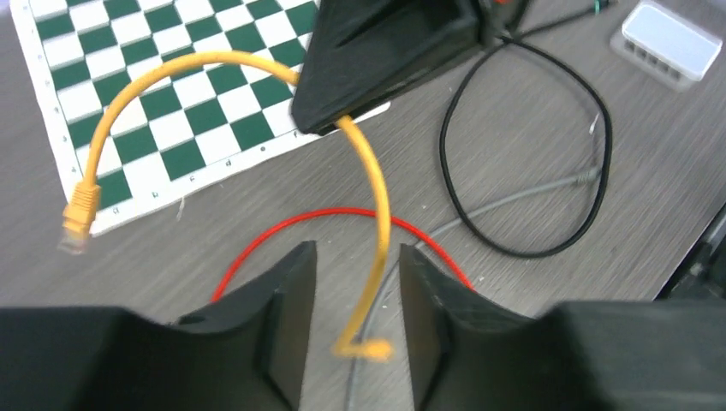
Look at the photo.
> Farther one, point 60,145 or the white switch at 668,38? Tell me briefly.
The more distant is the white switch at 668,38.
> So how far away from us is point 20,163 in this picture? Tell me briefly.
Estimated at 35.9 cm.
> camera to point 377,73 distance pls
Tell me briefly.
It's 13.7 cm away.
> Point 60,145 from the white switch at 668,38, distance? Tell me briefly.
Straight line: 68.1 cm.
